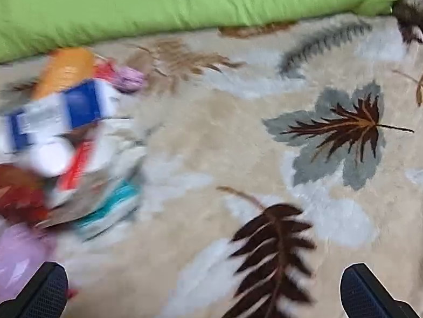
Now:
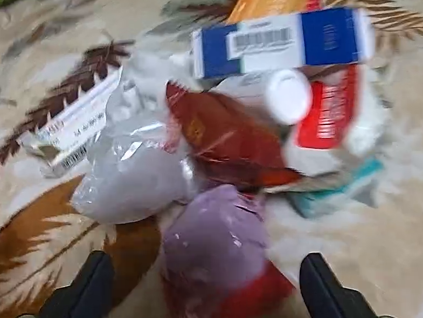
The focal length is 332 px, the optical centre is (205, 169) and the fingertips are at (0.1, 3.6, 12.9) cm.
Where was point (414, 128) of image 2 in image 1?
[175, 156]
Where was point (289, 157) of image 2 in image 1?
[53, 200]
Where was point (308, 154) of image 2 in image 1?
[63, 195]
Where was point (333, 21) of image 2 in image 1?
[85, 93]
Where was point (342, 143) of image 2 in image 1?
[77, 184]
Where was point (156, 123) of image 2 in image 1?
out of view
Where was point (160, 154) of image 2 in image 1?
out of view
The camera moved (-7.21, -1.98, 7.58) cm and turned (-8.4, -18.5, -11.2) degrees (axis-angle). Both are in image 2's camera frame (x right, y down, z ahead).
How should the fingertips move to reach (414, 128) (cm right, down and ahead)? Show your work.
In image 1: (175, 156)
Lens distortion: too large to triangulate
Estimated depth ≈ 19.4 cm
Right of the camera ≈ 14.3 cm
Down from the camera ≈ -2.8 cm
From the fingertips = (right, down, depth) - fingertips = (14.3, -2.8, 19.4) - (0.1, 3.6, 12.9) = (14.2, -6.4, 6.5) cm
Between the fingers? no
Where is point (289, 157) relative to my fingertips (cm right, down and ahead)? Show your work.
In image 1: (53, 200)
Lens distortion: too large to triangulate
Estimated depth ≈ 14.6 cm
Right of the camera = (x - centre x) · depth / focal length = (289 - 205) · 14.6 / 332 = 3.7 cm
Down from the camera = (y - centre y) · depth / focal length = (157 - 169) · 14.6 / 332 = -0.5 cm
From the fingertips = (right, down, depth) - fingertips = (3.7, -0.5, 14.6) - (0.1, 3.6, 12.9) = (3.6, -4.1, 1.7) cm
Between the fingers? no
